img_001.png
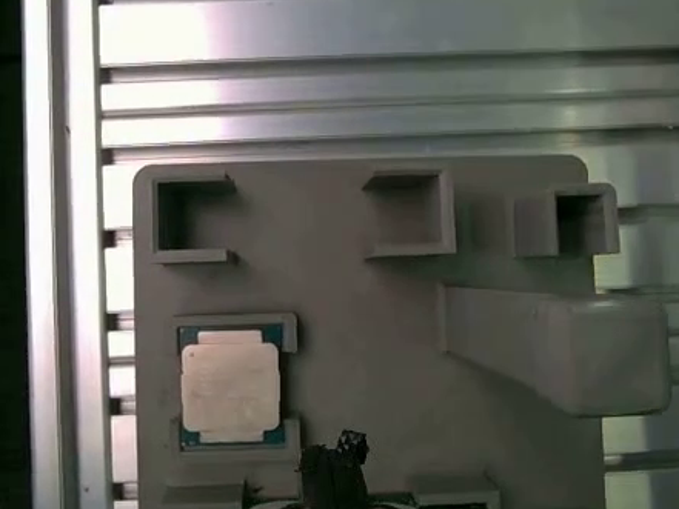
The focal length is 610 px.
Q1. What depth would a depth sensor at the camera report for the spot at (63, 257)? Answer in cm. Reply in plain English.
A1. The picture puts the spot at (63, 257) at a depth of 28.4 centimetres.

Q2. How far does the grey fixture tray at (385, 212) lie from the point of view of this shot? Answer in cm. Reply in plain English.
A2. Measured from the camera, the grey fixture tray at (385, 212) is 29.1 centimetres away.

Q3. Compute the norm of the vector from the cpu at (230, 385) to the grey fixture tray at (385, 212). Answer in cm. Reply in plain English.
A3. Measured point to point, the cpu at (230, 385) and the grey fixture tray at (385, 212) are 10.7 centimetres apart.

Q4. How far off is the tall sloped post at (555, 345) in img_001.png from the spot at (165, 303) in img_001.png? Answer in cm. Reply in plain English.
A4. The Euclidean distance from the spot at (165, 303) in img_001.png to the tall sloped post at (555, 345) in img_001.png measures 18.3 centimetres.

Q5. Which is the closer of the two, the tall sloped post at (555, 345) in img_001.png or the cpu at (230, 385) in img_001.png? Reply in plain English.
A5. When the tall sloped post at (555, 345) in img_001.png and the cpu at (230, 385) in img_001.png are compared by distance to the camera, the closer is the tall sloped post.

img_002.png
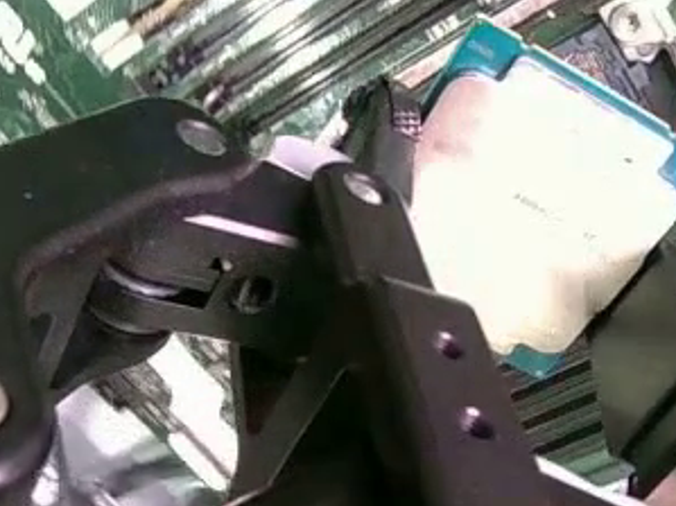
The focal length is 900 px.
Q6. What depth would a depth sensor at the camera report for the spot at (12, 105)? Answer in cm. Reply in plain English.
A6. The estimated depth of the spot at (12, 105) from the camera is 23.0 centimetres.

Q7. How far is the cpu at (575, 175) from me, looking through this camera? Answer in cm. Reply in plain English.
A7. The cpu at (575, 175) has a depth from the camera of 14.2 centimetres.

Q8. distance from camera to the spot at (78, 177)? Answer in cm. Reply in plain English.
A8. The depth at the spot at (78, 177) is 9.5 centimetres.

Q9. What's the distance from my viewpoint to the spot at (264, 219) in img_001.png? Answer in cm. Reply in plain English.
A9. From where the picture was taken, the spot at (264, 219) in img_001.png is about 28.6 centimetres away.

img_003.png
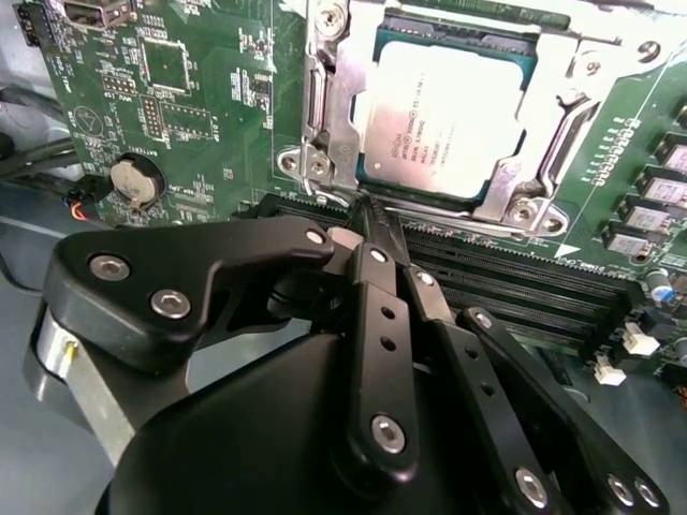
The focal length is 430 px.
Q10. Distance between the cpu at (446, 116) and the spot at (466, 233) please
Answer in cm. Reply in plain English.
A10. A straight line from the cpu at (446, 116) to the spot at (466, 233) would be 5.0 centimetres long.

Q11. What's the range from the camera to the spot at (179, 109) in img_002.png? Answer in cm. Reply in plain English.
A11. The range from the camera to the spot at (179, 109) in img_002.png is 11.5 centimetres.

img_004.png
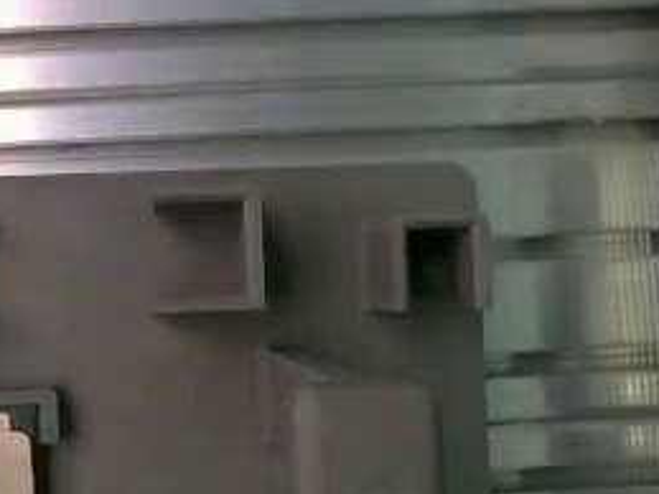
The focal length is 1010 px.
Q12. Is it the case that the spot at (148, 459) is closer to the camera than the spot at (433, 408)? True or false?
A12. False.

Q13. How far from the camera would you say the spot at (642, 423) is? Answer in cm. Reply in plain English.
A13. The spot at (642, 423) lies at roughly 37.0 centimetres from the camera.

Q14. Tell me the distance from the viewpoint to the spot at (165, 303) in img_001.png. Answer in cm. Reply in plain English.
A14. The camera's distance to the spot at (165, 303) in img_001.png comes out to 28.1 centimetres.

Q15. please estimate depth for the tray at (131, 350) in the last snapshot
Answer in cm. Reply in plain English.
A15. Measured from the camera, the tray at (131, 350) in the last snapshot is 33.3 centimetres away.

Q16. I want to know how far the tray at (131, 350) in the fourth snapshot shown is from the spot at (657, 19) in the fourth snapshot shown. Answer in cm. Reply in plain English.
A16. distance from the tray at (131, 350) in the fourth snapshot shown to the spot at (657, 19) in the fourth snapshot shown is roughly 22.0 centimetres

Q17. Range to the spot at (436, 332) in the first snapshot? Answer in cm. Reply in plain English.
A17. Along the camera's viewing axis, the spot at (436, 332) in the first snapshot is 29.2 centimetres out.

